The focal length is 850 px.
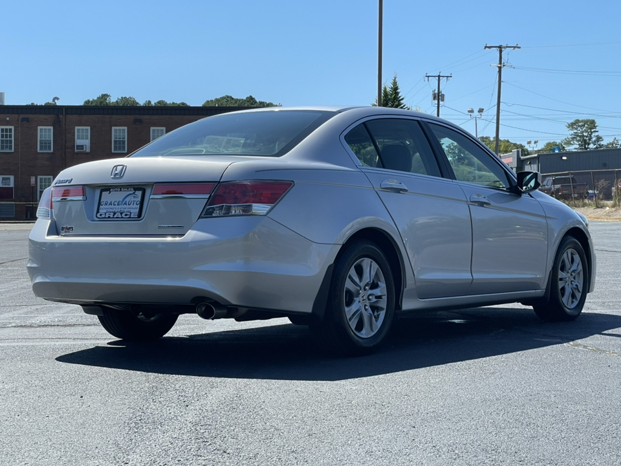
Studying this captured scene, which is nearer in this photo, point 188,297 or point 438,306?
point 188,297

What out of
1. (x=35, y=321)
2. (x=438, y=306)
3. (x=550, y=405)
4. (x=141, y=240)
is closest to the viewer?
(x=550, y=405)

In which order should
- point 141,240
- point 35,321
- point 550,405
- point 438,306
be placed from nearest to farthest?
point 550,405
point 141,240
point 438,306
point 35,321

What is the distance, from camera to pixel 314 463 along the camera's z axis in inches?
129

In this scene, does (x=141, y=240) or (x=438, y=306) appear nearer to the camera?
(x=141, y=240)

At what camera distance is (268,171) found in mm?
4957

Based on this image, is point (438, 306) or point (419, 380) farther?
point (438, 306)

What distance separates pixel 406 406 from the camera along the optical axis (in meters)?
4.16

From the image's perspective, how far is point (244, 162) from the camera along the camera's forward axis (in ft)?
16.4

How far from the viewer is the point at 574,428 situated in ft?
12.5

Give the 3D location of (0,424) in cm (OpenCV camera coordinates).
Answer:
(-141, 87, 385)

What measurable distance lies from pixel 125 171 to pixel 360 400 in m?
2.06

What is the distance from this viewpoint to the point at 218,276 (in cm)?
480

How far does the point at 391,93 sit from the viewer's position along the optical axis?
68.8m

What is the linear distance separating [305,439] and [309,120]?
2675 mm

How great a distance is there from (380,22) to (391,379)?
23916mm

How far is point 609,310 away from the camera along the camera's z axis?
8141mm

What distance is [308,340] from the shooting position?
6.32 metres

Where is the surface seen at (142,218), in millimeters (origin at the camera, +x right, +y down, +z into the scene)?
(-1002, -87, 5051)

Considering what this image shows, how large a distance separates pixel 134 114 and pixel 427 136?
47821mm

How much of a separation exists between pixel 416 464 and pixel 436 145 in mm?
3653

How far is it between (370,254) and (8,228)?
1292 inches

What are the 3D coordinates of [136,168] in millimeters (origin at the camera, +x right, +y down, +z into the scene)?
(-1059, -391, 5141)
